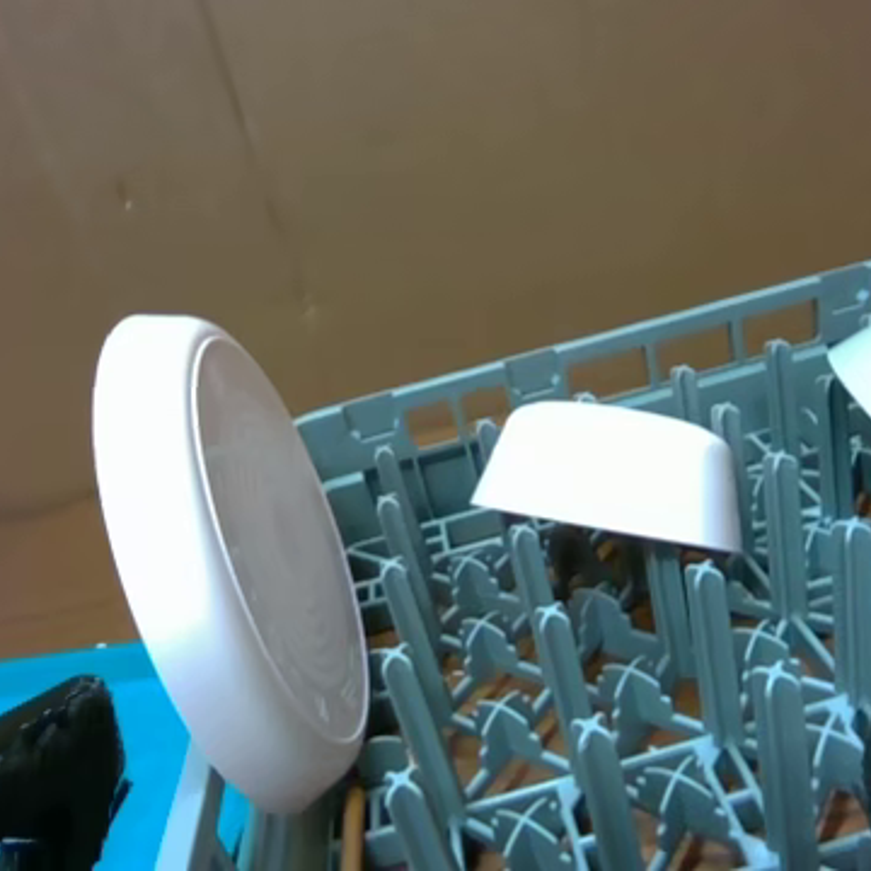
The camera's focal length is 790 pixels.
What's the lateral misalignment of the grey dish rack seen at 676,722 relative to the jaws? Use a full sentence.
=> The horizontal offset in the image from the tool tip to the grey dish rack seen at 676,722 is 7 centimetres to the right.
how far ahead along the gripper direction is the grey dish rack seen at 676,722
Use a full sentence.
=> Along the gripper's pointing direction, the grey dish rack seen at 676,722 lies ahead of the fingertips by 16 centimetres.
